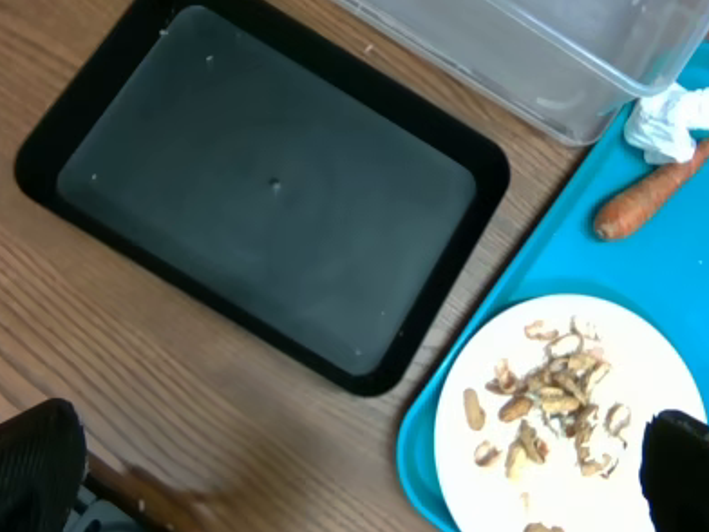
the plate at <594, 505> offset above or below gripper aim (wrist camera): 261 mm down
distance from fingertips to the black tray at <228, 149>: 329 mm
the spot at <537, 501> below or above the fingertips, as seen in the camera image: below
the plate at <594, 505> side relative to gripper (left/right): right
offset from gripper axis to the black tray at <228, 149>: 92 mm left; 57 mm down
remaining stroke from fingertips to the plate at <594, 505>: 193 mm
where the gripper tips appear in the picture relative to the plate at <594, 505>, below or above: above
